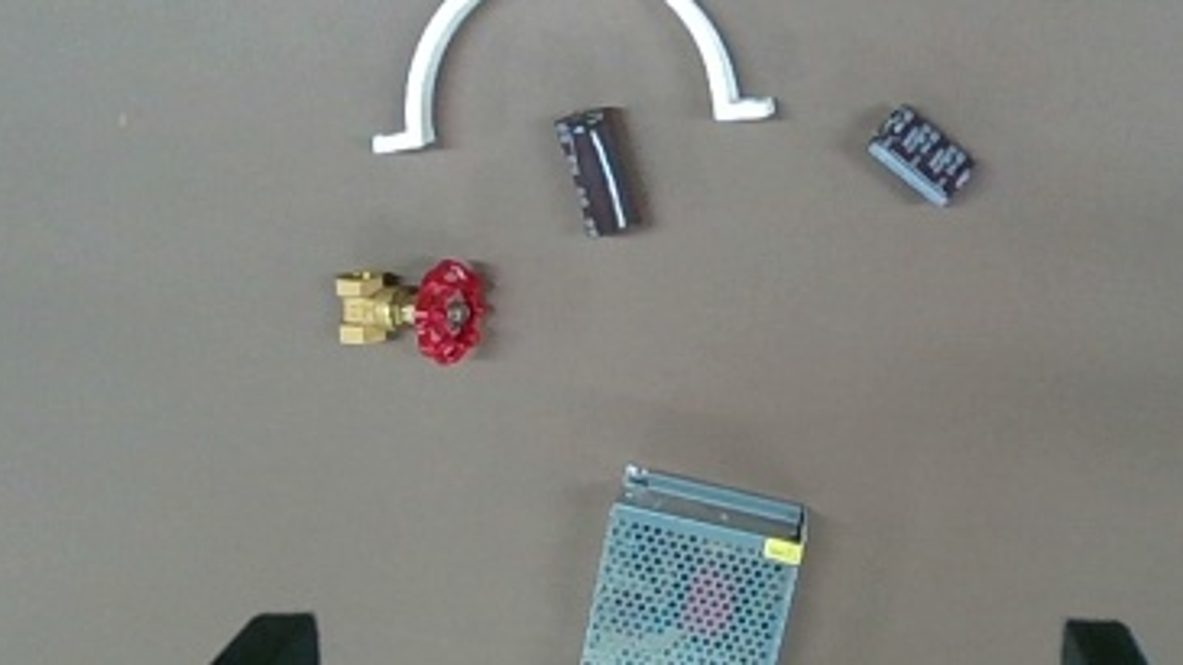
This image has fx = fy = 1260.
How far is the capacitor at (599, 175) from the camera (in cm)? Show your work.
Actual span: about 6.1 cm
Opposite edges: (588, 113), (610, 234)
Span in pixels = sqrt((610 - 588)^2 + (234 - 113)^2) = 123 px
Depth = focal length * actual span / span in pixels = 1260 * 6.1 / 123 = 62.5 cm
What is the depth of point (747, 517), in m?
0.655
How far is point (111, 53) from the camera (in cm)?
65.0
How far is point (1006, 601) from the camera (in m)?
0.671
